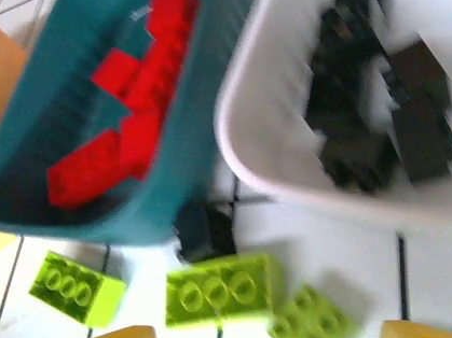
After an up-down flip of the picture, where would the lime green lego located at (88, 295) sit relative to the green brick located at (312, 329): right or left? Left
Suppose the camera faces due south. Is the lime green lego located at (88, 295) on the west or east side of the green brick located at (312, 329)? East
